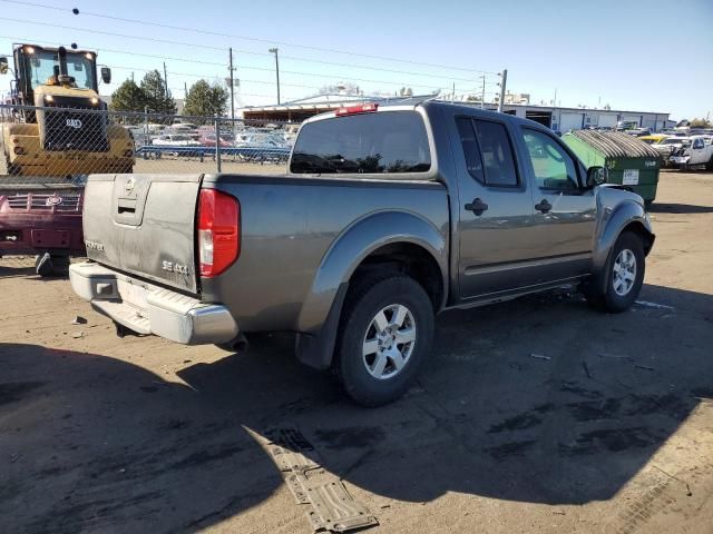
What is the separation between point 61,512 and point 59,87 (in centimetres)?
1230

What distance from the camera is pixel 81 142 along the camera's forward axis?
11492 mm

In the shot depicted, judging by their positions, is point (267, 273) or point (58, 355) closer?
point (267, 273)

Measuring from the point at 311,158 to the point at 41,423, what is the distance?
2933 millimetres

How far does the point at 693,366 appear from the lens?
15.3 ft

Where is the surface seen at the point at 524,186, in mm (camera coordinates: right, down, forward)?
(1447, -697, 4727)

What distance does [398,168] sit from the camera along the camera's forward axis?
14.1 ft

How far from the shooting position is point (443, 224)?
13.2 feet

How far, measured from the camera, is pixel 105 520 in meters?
2.56

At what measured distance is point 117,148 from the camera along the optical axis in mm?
11680

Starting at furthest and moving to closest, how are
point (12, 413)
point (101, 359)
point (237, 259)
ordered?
point (101, 359), point (12, 413), point (237, 259)

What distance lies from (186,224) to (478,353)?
288 cm

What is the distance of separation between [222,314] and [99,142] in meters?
10.2

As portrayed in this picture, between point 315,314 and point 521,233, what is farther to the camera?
point 521,233

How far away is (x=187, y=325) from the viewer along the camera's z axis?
115 inches

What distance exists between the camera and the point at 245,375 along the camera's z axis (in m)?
4.23

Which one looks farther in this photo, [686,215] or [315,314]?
[686,215]

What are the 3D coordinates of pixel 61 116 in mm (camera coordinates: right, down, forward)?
(-6060, -3105, 11266)

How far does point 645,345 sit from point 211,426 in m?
4.00

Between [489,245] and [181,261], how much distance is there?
2.44 m

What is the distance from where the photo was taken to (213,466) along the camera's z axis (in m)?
3.03

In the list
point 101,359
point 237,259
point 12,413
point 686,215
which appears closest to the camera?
point 237,259

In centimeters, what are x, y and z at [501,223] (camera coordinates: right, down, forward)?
(118, -36, 446)
